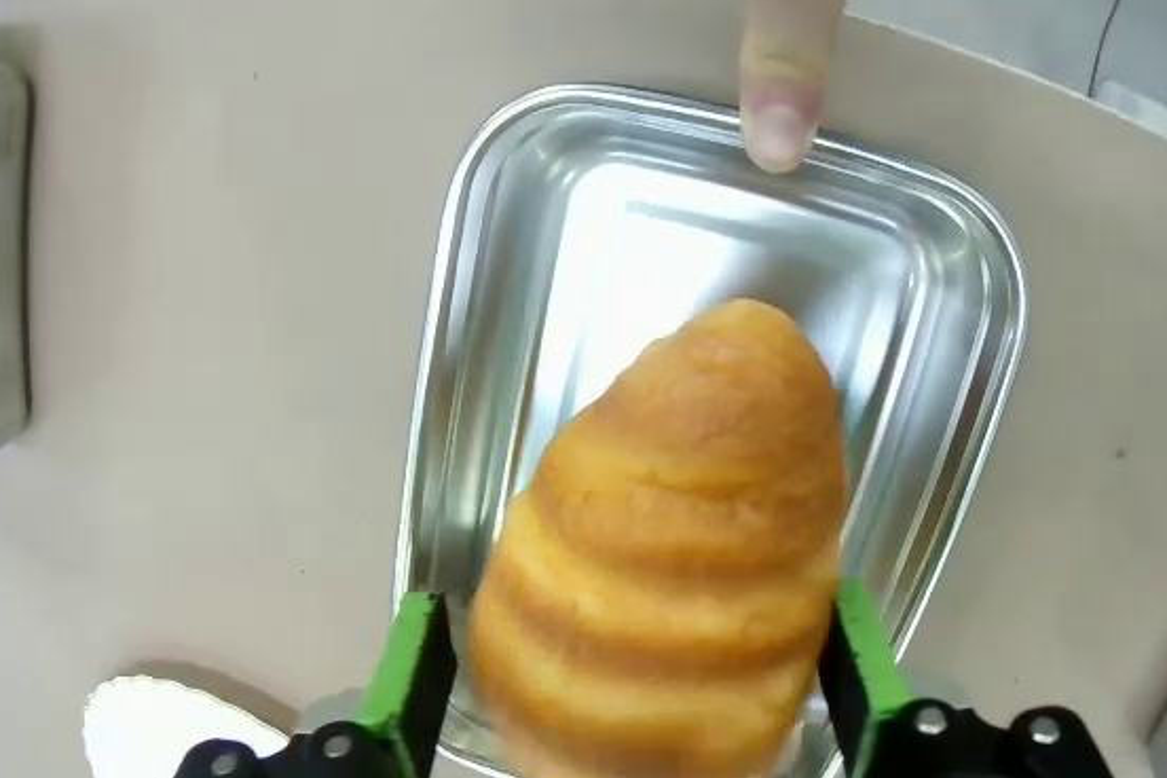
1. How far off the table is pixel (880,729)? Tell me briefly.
Pixel (880,729) is 12.7 centimeters above the table.
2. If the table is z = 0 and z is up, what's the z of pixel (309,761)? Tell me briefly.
Pixel (309,761) is 14.6 centimeters above the table.
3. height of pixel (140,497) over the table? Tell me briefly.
Pixel (140,497) is 0.0 centimeters above the table.
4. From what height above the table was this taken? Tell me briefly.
The camera is 21.2 centimeters above the table.
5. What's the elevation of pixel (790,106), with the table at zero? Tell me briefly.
Pixel (790,106) is 6.4 centimeters above the table.
